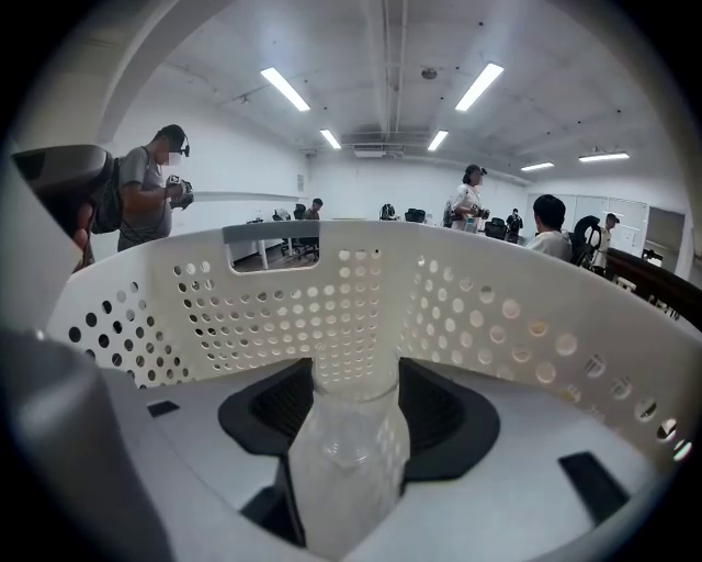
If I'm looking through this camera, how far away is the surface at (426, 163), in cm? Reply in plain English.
The range from the camera to the surface at (426, 163) is 448.9 centimeters.
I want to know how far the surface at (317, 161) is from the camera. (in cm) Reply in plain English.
The camera sees the surface at (317, 161) at a depth of 504.3 centimeters.
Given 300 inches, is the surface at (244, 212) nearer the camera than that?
yes
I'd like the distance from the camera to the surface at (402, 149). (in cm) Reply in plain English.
Along the camera's viewing axis, the surface at (402, 149) is 414.7 centimeters out.
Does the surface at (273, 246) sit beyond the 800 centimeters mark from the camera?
no
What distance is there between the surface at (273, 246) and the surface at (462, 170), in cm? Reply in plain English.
The vector from the surface at (273, 246) to the surface at (462, 170) has a length of 639.8 centimeters.
